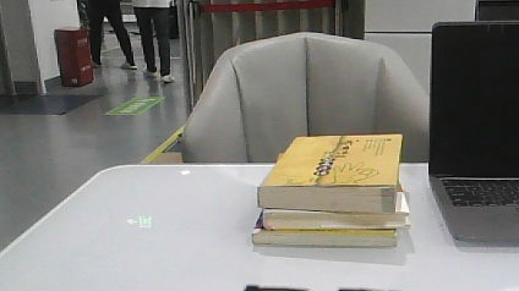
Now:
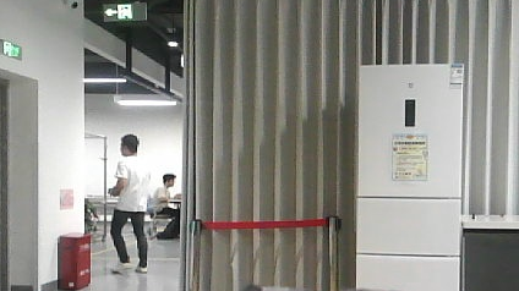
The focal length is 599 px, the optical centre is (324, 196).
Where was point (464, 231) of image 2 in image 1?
[479, 4]
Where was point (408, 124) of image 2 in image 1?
out of view
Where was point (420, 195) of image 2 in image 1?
out of view
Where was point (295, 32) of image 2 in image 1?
out of view
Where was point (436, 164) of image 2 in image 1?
out of view
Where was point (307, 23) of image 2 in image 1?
out of view
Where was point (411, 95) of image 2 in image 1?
out of view
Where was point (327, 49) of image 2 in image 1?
out of view
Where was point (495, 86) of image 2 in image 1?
out of view
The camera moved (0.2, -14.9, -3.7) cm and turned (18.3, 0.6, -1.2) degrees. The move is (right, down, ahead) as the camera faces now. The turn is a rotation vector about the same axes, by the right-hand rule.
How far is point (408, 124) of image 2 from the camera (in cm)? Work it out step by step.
Match in image 1: out of view, so can't triangulate
Estimated depth: about 344.3 cm
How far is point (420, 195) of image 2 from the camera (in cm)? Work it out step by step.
Match in image 1: out of view, so can't triangulate
Estimated depth: about 345.2 cm
